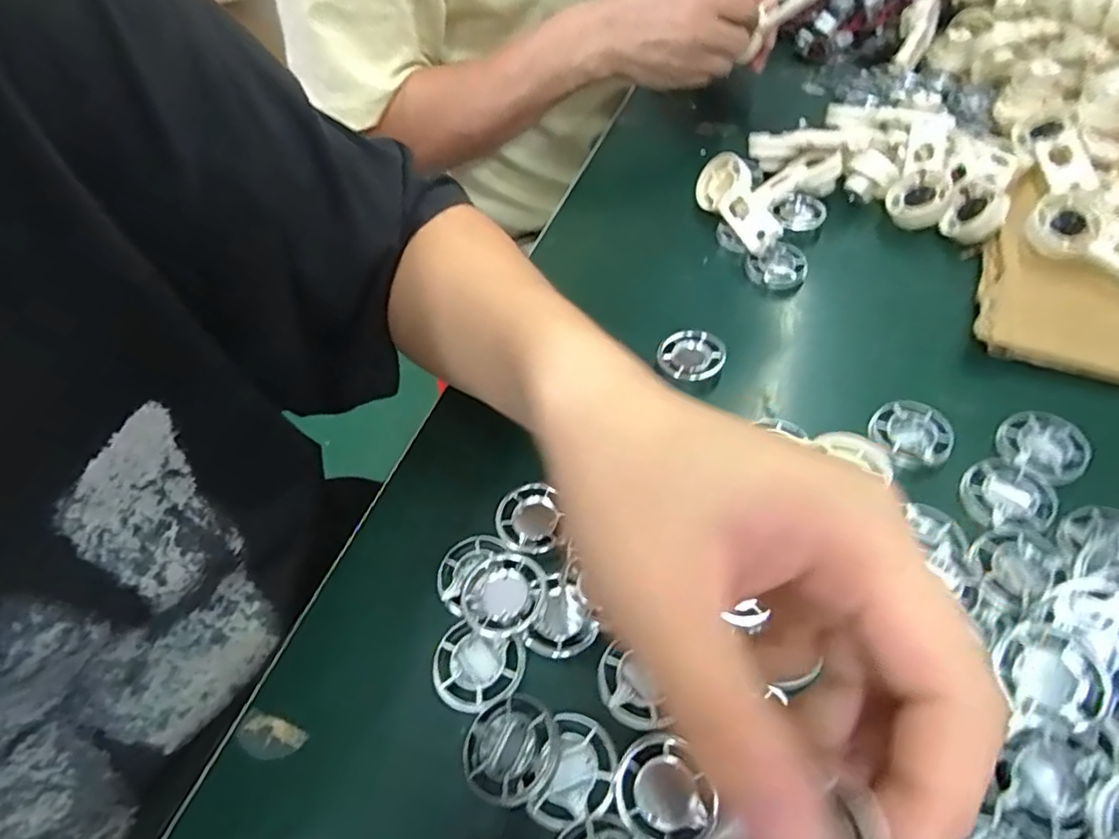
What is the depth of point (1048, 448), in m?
0.31
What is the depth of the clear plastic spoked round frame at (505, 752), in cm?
24.3
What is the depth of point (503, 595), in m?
0.28
